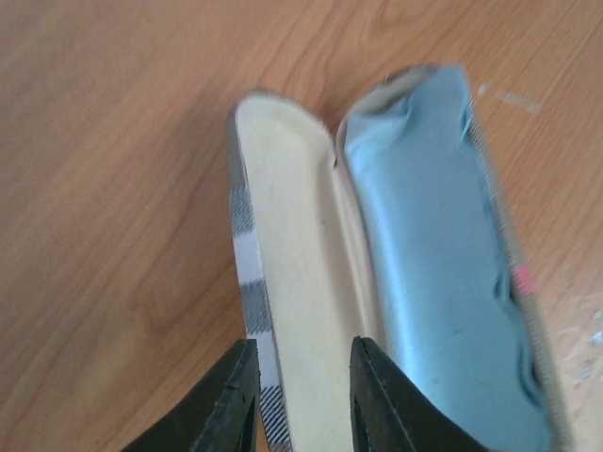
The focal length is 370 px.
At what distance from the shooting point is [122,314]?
0.16 metres

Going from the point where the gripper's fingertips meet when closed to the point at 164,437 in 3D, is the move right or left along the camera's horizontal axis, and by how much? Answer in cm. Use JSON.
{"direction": "left", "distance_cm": 2.1}

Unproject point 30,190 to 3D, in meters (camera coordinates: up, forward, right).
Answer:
(0.018, 0.175, -0.129)

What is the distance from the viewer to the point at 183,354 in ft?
0.53

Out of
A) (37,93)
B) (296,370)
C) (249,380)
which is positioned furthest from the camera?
(37,93)

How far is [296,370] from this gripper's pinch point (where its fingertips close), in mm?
46

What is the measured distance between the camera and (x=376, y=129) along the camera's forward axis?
15.5cm

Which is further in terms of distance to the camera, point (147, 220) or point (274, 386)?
point (147, 220)

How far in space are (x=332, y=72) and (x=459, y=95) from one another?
0.261 feet

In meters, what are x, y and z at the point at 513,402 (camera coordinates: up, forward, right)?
(-0.058, 0.121, 0.071)

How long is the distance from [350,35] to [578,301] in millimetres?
172

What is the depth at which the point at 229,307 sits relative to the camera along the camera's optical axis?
0.542 ft

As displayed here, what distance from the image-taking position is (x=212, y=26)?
195mm

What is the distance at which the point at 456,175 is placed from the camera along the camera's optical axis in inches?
5.19

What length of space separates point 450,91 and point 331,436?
0.14 m

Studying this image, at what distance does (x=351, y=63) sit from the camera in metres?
0.19

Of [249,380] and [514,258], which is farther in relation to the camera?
[514,258]

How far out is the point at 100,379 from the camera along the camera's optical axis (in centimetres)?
15.8

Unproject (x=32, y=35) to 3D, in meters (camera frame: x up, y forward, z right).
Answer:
(0.101, 0.192, -0.140)

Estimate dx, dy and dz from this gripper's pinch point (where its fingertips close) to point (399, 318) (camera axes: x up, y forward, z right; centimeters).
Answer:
(-0.1, 5.0, 3.9)

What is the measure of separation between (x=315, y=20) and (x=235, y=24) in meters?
0.04

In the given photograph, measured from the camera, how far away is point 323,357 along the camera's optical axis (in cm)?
14.7

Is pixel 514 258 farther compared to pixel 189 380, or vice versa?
pixel 189 380

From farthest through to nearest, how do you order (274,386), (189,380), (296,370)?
(189,380) > (296,370) > (274,386)

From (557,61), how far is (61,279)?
0.889 feet

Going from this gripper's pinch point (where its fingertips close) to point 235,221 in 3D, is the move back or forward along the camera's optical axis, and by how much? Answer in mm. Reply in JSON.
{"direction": "forward", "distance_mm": 31}

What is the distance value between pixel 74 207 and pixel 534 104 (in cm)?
23.5
